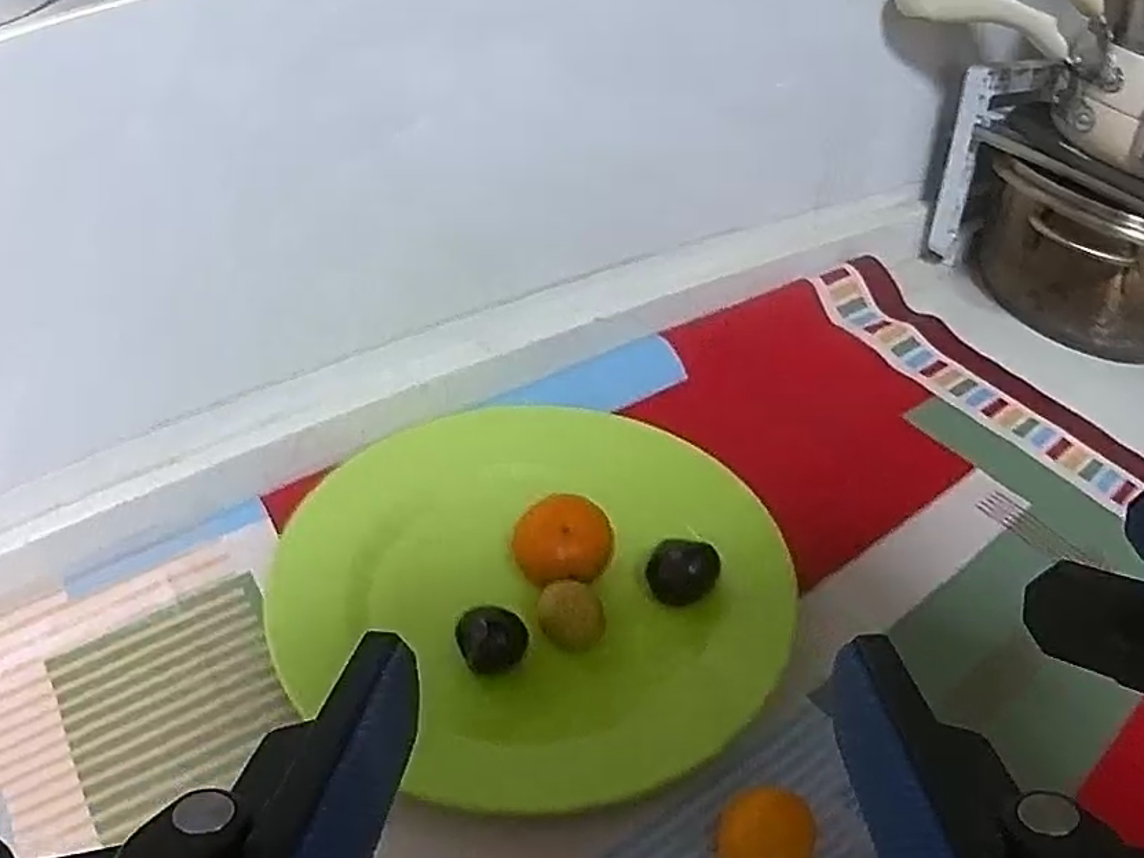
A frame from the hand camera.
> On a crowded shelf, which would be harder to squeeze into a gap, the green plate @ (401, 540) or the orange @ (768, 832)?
the green plate
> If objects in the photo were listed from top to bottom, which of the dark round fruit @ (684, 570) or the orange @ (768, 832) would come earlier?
the dark round fruit
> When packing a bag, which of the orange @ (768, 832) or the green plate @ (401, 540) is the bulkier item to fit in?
the green plate
